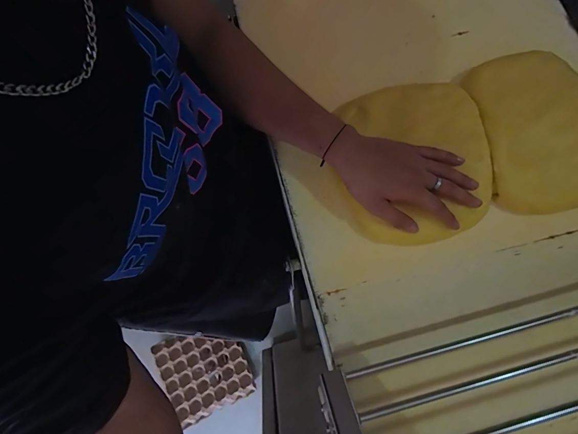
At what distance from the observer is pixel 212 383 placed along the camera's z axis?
1191 mm

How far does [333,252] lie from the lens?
1.424 feet

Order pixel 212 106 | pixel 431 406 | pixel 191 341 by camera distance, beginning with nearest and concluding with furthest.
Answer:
1. pixel 212 106
2. pixel 431 406
3. pixel 191 341

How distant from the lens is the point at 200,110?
0.347 metres

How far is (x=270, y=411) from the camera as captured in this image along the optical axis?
775 mm

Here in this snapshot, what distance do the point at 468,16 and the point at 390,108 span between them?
0.288 m

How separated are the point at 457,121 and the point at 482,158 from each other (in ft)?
0.187

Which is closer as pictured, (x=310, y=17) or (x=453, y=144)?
(x=453, y=144)

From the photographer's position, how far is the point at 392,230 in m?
0.414

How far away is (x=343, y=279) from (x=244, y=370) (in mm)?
912

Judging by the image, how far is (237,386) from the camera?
46.22 inches

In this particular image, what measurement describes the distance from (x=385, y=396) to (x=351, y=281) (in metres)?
0.137

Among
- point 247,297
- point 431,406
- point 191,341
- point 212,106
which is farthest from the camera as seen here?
point 191,341

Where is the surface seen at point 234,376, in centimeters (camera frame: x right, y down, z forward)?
(-19.3, 56.4, 118.3)

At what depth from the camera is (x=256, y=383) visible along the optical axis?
1162 millimetres

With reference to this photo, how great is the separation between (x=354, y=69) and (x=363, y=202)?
263mm

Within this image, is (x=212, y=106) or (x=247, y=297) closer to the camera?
(x=212, y=106)

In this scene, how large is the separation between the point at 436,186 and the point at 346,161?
0.367ft

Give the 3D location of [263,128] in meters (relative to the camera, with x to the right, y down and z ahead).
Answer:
(-0.031, -0.109, 0.412)

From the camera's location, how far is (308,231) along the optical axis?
44.1cm

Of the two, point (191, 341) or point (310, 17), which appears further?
point (191, 341)

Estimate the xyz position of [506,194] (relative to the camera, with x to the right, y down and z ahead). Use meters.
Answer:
(0.284, -0.029, 0.437)

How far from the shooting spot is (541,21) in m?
0.534
